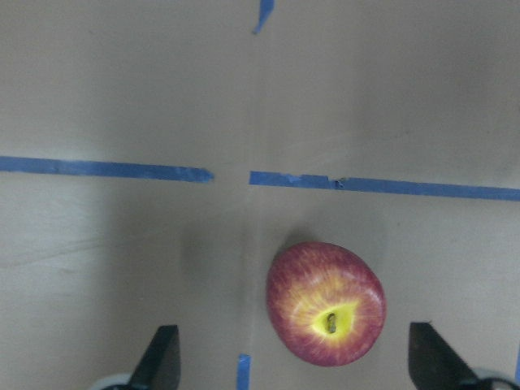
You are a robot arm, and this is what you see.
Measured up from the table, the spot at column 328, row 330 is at 2.4 inches.
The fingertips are 4.9 inches off the table.
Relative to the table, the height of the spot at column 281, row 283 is 1.9 inches.
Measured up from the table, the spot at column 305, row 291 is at 2.5 inches.
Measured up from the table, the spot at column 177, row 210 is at 0.0 inches.
